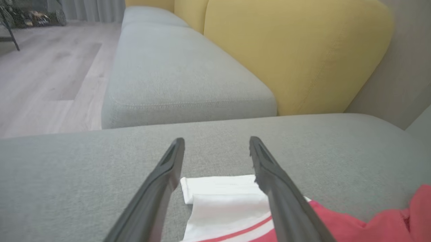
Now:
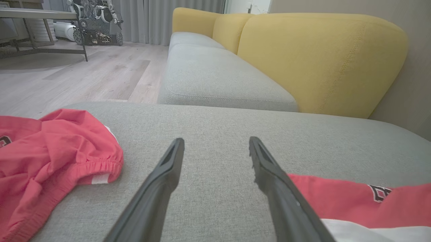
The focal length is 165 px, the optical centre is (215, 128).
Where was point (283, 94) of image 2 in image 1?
[260, 89]
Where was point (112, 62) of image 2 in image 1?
[53, 49]
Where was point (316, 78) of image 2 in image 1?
[296, 68]
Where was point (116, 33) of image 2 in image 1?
[55, 10]
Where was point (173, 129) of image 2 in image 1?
[103, 203]
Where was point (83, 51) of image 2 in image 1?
[12, 39]
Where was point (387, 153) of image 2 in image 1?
[388, 176]
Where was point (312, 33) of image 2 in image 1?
[290, 12]
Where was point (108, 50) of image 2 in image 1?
[47, 32]
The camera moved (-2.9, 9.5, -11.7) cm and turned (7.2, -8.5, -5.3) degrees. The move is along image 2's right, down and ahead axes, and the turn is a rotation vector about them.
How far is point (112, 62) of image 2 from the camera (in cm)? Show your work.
Same point in image 1: (53, 49)
Lens distortion: too large to triangulate
Estimated depth ~ 184.0 cm
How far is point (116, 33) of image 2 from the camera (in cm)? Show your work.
Same point in image 1: (55, 10)
Lens distortion: too large to triangulate
Estimated depth ~ 264.7 cm
